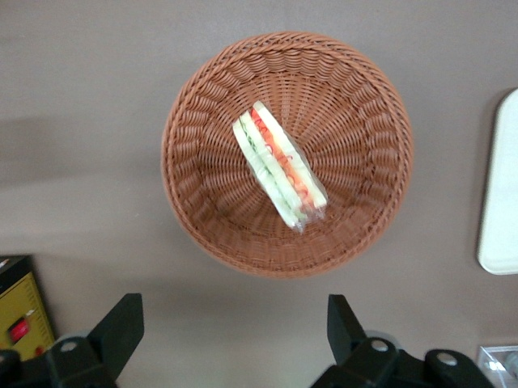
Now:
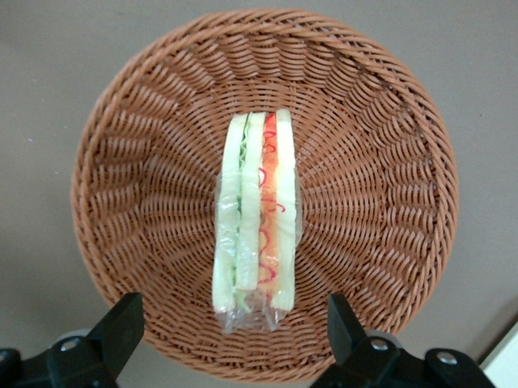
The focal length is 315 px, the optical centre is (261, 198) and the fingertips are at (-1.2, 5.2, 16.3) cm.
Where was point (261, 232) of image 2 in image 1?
[288, 176]
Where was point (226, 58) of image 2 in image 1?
[232, 75]
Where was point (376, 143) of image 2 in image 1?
[346, 94]
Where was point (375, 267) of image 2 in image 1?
[369, 181]
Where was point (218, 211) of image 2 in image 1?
[259, 179]
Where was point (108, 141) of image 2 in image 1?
[177, 147]
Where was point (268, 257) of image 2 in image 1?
[298, 185]
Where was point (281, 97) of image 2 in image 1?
[274, 84]
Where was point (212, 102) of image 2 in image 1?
[229, 103]
